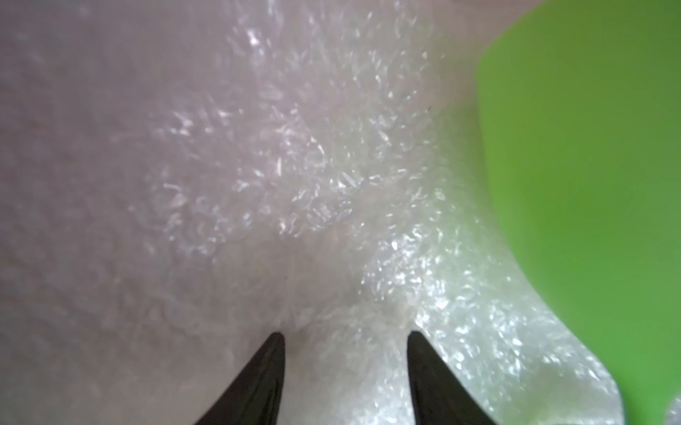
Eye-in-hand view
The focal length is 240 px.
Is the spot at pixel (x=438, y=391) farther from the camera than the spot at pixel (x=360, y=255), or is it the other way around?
the spot at pixel (x=360, y=255)
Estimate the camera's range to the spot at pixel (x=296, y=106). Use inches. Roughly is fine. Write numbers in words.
four inches
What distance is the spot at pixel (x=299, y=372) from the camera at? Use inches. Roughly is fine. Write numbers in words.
four inches
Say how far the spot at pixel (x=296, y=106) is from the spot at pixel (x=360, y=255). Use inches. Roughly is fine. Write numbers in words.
three inches
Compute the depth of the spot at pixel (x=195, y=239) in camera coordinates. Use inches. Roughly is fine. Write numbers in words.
four inches
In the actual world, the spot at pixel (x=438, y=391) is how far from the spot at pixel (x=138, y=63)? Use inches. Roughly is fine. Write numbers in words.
six inches
